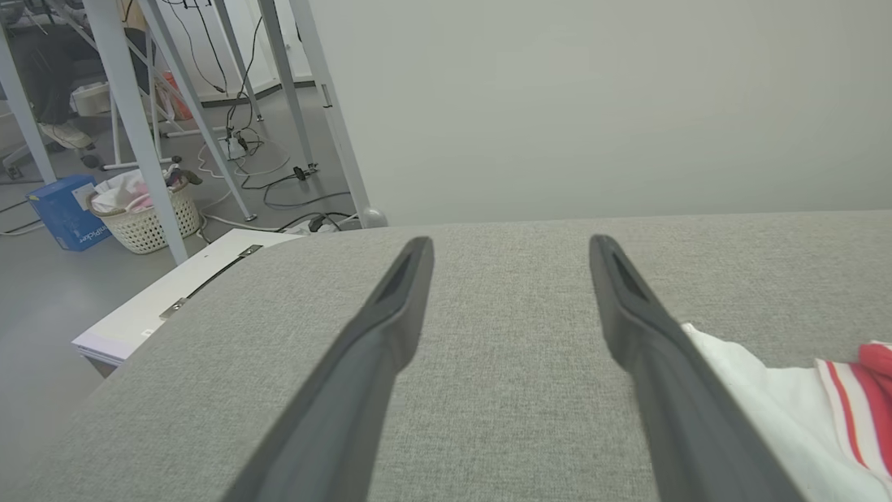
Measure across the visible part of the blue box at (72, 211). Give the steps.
Actual size ≈ 21.3 cm
Edges: (57, 181), (89, 246)
Size in the image = sqrt((89 - 57)^2 + (246 - 181)^2) = 72 px
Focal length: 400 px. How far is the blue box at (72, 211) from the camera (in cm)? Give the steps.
Distance from the camera = focal length * actual size / size in the image = 400 * 21.3 / 72 = 118.3 cm
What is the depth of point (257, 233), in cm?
81.1
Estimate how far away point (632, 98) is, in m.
0.51
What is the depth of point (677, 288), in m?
0.27
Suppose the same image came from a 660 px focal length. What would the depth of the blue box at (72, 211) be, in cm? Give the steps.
Distance from the camera = focal length * actual size / size in the image = 660 * 21.3 / 72 = 195.2 cm
